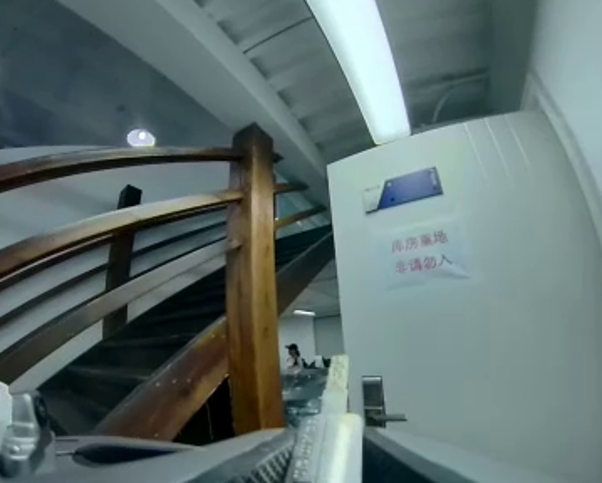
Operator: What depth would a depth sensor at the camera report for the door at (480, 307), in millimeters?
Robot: about 614 mm
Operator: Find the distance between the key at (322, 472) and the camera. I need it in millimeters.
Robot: about 70 mm
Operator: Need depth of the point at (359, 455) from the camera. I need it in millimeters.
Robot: about 76 mm
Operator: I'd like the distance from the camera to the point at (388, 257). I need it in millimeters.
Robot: about 823 mm
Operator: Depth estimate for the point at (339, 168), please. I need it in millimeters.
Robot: about 1055 mm
